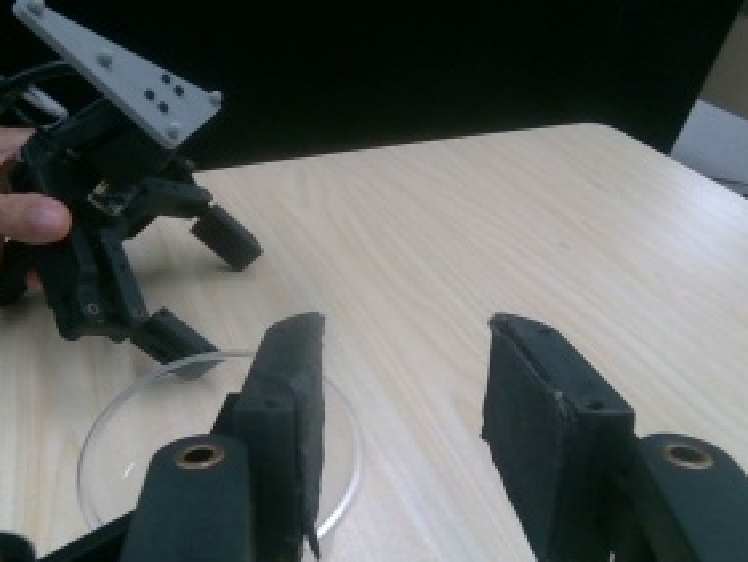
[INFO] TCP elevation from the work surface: 138 mm.
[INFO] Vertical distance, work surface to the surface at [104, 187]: 83 mm.
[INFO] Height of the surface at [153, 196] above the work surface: 59 mm.
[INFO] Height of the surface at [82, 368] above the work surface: 0 mm.
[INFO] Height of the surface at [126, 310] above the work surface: 48 mm.
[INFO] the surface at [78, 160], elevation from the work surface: 94 mm.
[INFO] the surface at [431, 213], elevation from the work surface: 0 mm.
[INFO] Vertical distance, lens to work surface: 216 mm.
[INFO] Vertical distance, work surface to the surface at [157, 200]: 56 mm.
